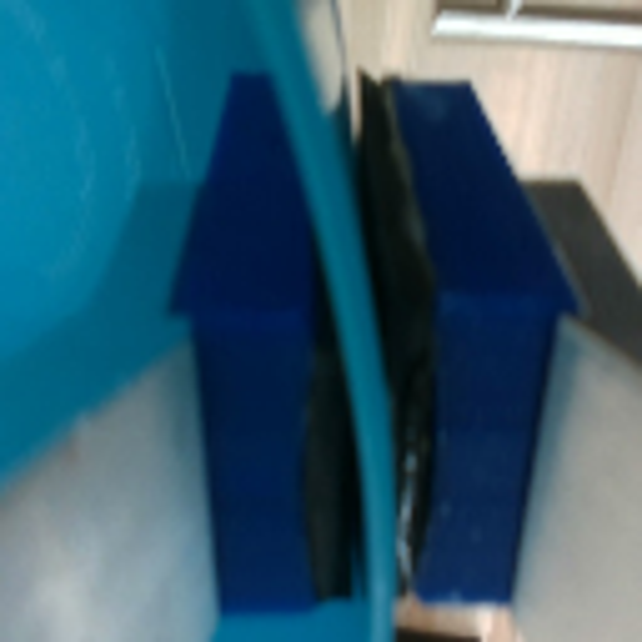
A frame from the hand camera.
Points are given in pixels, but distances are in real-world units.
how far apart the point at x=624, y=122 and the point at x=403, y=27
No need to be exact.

0.22 m

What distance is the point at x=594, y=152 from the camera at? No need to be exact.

0.59 m

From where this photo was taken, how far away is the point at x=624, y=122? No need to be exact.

0.58 m

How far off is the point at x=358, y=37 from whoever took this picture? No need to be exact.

0.57 m

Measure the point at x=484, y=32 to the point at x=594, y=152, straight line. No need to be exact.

0.14 m

